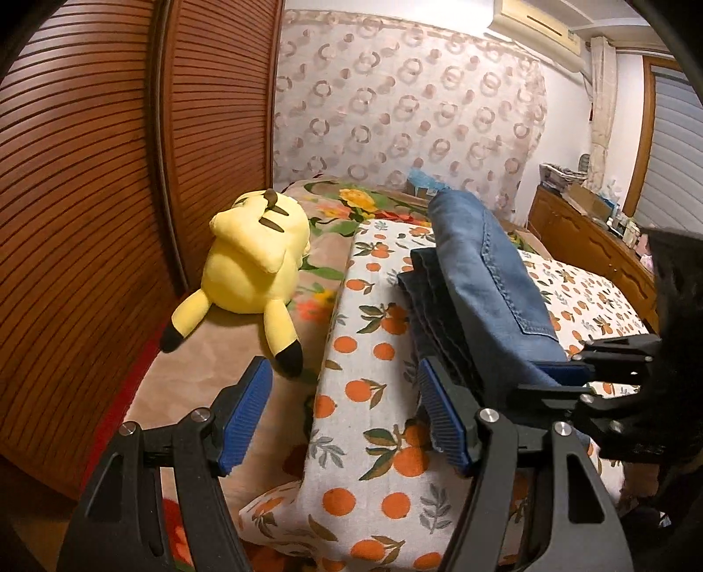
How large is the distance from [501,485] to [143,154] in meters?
0.716

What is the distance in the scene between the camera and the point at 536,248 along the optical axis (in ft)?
3.896

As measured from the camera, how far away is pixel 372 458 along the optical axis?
162mm

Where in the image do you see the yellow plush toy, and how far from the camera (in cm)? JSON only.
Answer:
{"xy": [255, 264], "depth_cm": 50.4}

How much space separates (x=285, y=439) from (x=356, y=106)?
6.717 ft

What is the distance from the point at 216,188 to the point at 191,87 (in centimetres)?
34.5

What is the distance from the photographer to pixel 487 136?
1.600m

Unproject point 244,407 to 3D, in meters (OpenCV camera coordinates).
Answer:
(-0.034, 0.038, 0.085)

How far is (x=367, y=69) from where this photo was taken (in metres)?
1.446

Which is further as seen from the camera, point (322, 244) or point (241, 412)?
point (322, 244)

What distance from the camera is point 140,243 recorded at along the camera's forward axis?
1.658ft

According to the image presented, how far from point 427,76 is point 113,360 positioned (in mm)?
2279

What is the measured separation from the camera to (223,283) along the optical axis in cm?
51.0

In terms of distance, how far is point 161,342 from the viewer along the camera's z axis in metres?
0.451

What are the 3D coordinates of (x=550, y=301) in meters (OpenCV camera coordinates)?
(0.319, 0.008, 0.329)

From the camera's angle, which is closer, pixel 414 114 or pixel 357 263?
pixel 357 263

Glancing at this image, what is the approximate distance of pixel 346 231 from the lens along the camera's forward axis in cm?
91.4

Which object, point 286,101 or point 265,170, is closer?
point 265,170

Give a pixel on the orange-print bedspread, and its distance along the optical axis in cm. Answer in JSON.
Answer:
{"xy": [374, 396], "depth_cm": 20.2}
